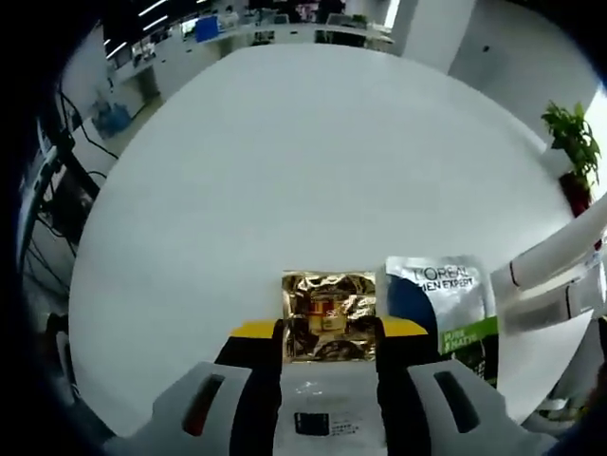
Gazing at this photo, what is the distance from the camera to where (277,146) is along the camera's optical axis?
0.199 metres

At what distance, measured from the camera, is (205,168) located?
0.591 feet

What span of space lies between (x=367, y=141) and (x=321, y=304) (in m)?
0.188

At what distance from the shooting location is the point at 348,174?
0.615 ft

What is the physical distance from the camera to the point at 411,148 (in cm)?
22.1

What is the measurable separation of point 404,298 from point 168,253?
196mm

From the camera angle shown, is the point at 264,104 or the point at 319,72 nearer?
the point at 264,104

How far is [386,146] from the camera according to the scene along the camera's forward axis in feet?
0.707

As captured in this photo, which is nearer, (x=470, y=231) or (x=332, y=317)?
(x=332, y=317)

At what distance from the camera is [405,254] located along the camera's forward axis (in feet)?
0.505

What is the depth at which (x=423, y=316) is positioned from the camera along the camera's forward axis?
0.417 feet

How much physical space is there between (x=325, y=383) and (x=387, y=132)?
276 mm

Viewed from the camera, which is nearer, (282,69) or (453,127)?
(453,127)

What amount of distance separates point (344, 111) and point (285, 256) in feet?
0.730

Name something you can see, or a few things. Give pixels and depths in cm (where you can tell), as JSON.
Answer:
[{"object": "crinkled gold foil sachet", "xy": [329, 313], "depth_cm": 12.4}, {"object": "round white table", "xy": [285, 161], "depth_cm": 18.9}, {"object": "small clear sachet", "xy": [327, 418]}]

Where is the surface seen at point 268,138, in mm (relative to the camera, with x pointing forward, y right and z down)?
(206, -62, -110)

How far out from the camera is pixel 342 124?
0.749ft

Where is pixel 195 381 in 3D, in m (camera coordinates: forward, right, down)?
(0.046, -0.045, 0.052)
